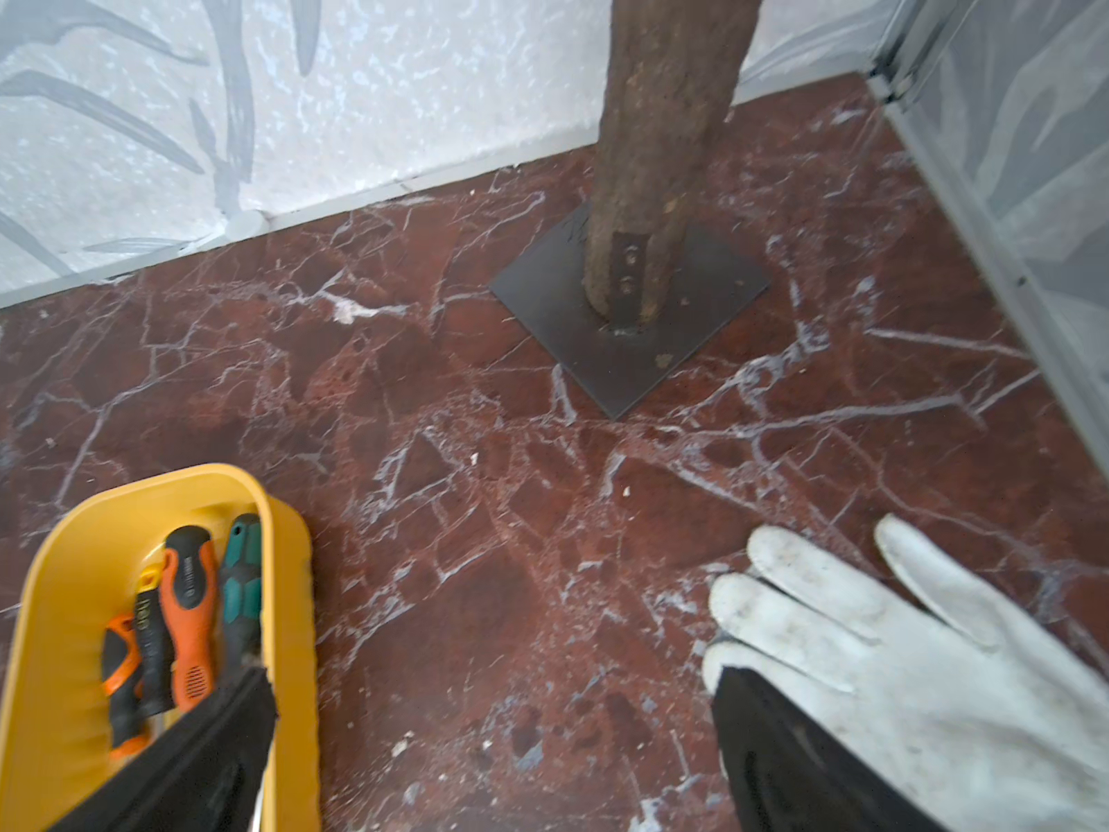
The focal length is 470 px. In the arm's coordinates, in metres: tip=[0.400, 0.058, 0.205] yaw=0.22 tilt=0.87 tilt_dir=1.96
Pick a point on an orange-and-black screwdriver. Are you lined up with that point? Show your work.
Orange-and-black screwdriver: at (190, 552)
Going straight down, the gripper lands at: (564, 645)
Gap right in the image ~ -0.230 m
Gap up in the image ~ 0.049 m
Image right, in the arm's axes = (cos(yaw), sin(yaw)) = (cos(0.22), sin(0.22)) = (0.976, 0.218)
Image up, in the arm's axes = (-sin(yaw), cos(yaw)) = (-0.218, 0.976)
Move = gap right * image right + gap up * image up = -0.230 * (0.976, 0.218) + 0.049 * (-0.218, 0.976) = (-0.235, -0.002) m
New position = tip + move = (0.400, 0.058) + (-0.235, -0.002) = (0.165, 0.056) m
Length of the move = sqrt((-0.235)**2 + (-0.002)**2) = 0.235 m
Lined up (within 0.02 m)? 0.235 >= 0.02, so no
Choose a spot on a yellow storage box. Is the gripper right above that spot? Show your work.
Yellow storage box: at (51, 764)
Going straight down, the gripper lands at: (564, 645)
Gap right in the image ~ -0.298 m
Gap up in the image ~ -0.062 m
Image right, in the arm's axes = (cos(yaw), sin(yaw)) = (cos(0.22), sin(0.22)) = (0.976, 0.218)
Image up, in the arm's axes = (-sin(yaw), cos(yaw)) = (-0.218, 0.976)
Move = gap right * image right + gap up * image up = -0.298 * (0.976, 0.218) + (-0.062) * (-0.218, 0.976) = (-0.277, -0.125) m
New position = tip + move = (0.400, 0.058) + (-0.277, -0.125) = (0.123, -0.067) m
Length of the move = sqrt((-0.277)**2 + (-0.125)**2) = 0.304 m
Lined up (within 0.02 m)? 0.304 >= 0.02, so no
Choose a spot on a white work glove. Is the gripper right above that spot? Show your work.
White work glove: at (952, 695)
Going straight down, the gripper lands at: (564, 645)
Gap right in the image ~ 0.188 m
Gap up in the image ~ -0.018 m
Image right, in the arm's axes = (cos(yaw), sin(yaw)) = (cos(0.22), sin(0.22)) = (0.976, 0.218)
Image up, in the arm's axes = (-sin(yaw), cos(yaw)) = (-0.218, 0.976)
Move = gap right * image right + gap up * image up = 0.188 * (0.976, 0.218) + (-0.018) * (-0.218, 0.976) = (0.187, 0.023) m
New position = tip + move = (0.400, 0.058) + (0.187, 0.023) = (0.587, 0.081) m
Length of the move = sqrt(0.187**2 + 0.023**2) = 0.188 m
Lined up (within 0.02 m)? 0.188 >= 0.02, so no
